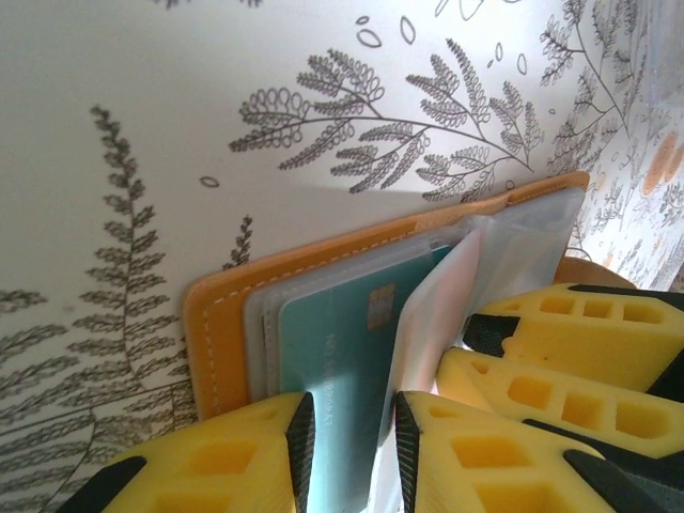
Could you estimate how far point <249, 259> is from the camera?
~3 in
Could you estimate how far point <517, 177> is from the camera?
~5 in
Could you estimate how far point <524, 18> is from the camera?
~4 in
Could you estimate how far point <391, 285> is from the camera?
~4 in
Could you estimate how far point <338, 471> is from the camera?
~4 in
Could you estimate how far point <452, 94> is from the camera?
~4 in
